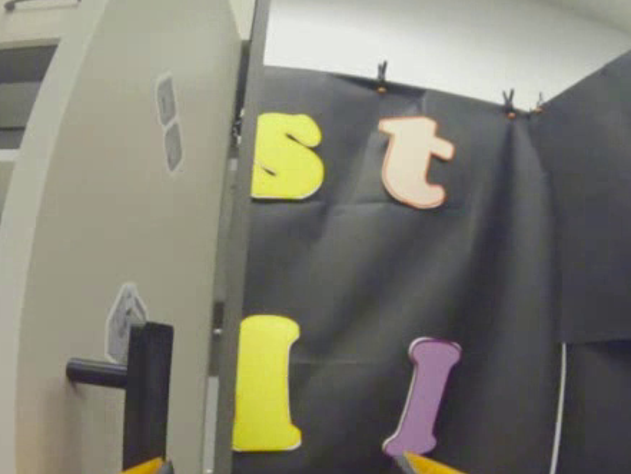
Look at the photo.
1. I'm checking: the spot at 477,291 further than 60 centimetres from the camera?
Yes
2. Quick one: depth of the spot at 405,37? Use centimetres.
128 centimetres
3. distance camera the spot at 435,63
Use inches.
49 inches
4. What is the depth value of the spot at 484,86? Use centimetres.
124 centimetres
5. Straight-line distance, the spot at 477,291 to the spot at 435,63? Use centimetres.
77 centimetres
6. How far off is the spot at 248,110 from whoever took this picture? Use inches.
17 inches
